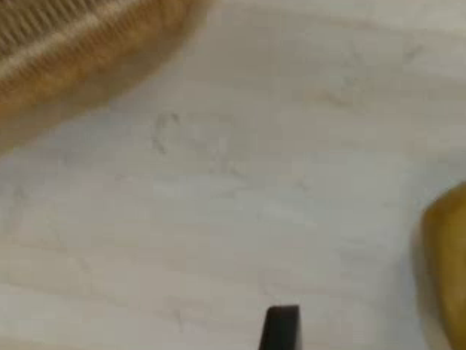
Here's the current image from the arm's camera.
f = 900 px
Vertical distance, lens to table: 415 millimetres.
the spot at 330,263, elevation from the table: 0 millimetres.
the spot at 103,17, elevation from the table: 79 millimetres.
